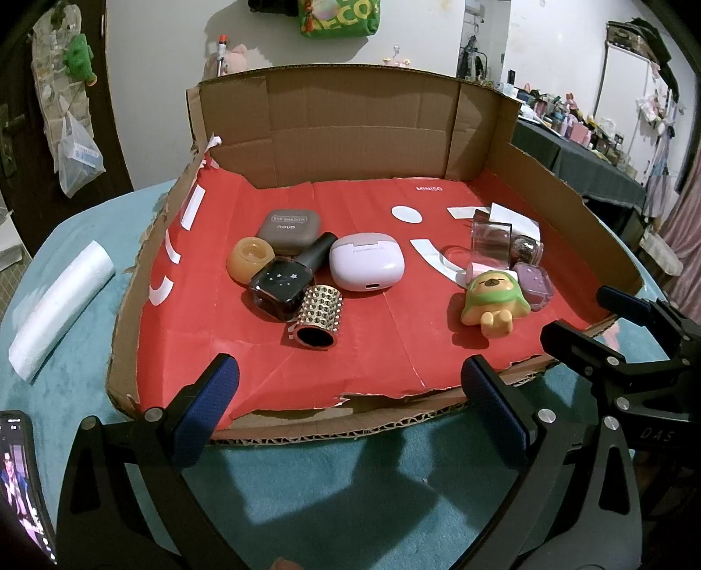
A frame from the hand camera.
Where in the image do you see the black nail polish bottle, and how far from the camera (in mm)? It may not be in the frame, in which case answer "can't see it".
(285, 281), 167 millimetres

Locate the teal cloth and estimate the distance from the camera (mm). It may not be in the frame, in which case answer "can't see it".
(350, 504), 99 millimetres

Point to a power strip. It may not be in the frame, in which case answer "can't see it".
can't see it

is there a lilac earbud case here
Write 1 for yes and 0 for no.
1

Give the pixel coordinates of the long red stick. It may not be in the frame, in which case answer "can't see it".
can't see it

